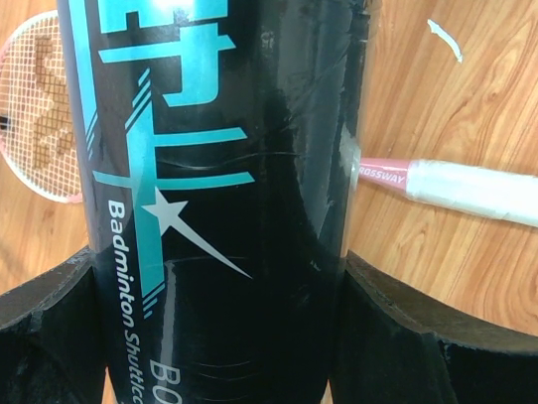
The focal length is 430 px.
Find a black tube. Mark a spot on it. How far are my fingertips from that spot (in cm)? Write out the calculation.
Where the fingertips would meet: at (220, 239), depth ≈ 14.9 cm
Black tube: at (214, 33), depth ≈ 6.4 cm
Ahead = object depth − fingertip depth = 6.4 − 14.9 = -8.5 cm
Right of the fingertips ≈ 0.0 cm
Down from the fingertips ≈ -4.1 cm
Straight-line distance = √(ahead² + right² + down²) = √((-8.5)² + 0.0² + (-4.1)²) = 9.4 cm
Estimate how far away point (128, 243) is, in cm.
8.1
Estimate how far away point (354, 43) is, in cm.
7.2
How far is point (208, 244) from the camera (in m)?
0.077
